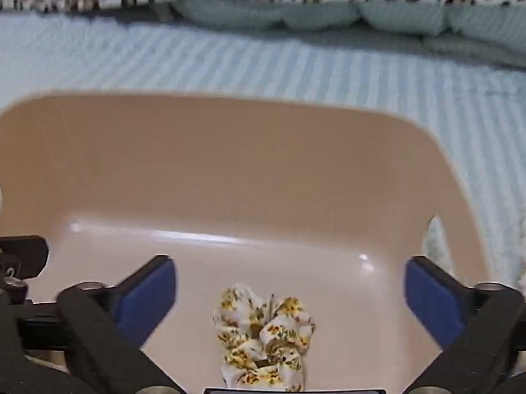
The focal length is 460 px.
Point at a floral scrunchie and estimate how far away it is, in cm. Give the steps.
Position in the image: (264, 336)
Edges: (216, 333), (308, 350)
Span in the image = √((308 − 216)² + (350 − 333)²) = 94 px
Actual span ≈ 5.6 cm
Distance from the camera = focal length × actual span ÷ span in the image = 460 × 5.6 ÷ 94 = 27.4 cm
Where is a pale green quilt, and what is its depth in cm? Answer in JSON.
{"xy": [424, 20], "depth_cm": 68.4}
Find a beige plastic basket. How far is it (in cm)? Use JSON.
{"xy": [201, 125], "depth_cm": 30.5}
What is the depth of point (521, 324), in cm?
8.0
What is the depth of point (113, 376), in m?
0.061
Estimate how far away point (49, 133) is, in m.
0.304
